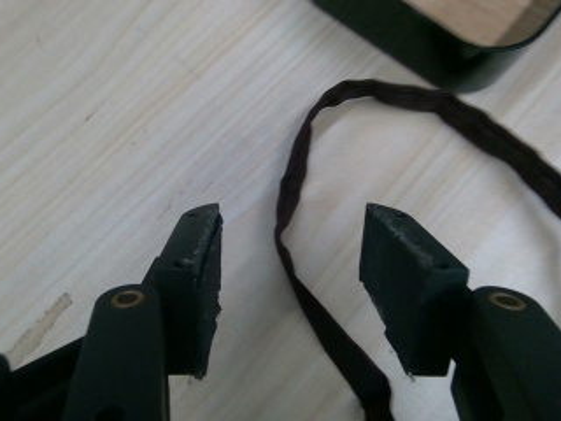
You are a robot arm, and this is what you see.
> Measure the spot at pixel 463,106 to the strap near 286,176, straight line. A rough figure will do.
7 centimetres
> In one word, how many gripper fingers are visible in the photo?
Two
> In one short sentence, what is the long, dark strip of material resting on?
The dark strip is resting on a pale surface with a wood-grain appearance.
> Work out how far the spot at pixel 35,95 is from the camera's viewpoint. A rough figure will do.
17 centimetres
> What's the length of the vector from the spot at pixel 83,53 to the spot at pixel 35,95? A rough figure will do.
3 centimetres
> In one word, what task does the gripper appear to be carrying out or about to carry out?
Grasping
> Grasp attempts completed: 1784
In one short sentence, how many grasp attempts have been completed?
A total of 1784 grasp attempts have been completed.
